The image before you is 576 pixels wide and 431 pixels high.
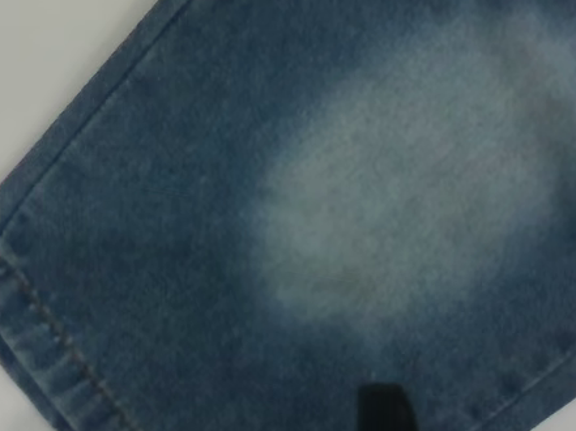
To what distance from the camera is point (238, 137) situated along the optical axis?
29.3 cm

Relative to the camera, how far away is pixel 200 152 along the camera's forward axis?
29.1 centimetres

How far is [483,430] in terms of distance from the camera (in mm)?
308

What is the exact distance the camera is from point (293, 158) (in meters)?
0.296

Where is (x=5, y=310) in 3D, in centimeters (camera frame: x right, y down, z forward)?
(-10.0, 3.4, 28.4)

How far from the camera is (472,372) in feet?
1.006

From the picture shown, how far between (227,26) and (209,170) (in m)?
0.051

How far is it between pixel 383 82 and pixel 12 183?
5.45 inches

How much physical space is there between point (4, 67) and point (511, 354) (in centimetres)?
21.4

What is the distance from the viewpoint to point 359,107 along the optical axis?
29.8 cm

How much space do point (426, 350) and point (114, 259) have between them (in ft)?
0.401

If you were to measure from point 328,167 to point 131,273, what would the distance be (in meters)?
0.082

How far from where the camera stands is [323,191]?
0.980 feet

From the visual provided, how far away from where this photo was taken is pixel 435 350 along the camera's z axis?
0.305 m

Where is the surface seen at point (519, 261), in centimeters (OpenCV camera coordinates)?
(8.9, 1.8, 30.9)

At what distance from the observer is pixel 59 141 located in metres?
0.284

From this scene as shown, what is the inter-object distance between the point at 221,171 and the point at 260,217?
22mm

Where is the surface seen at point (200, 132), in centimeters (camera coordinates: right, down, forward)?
(-3.2, -3.0, 29.0)
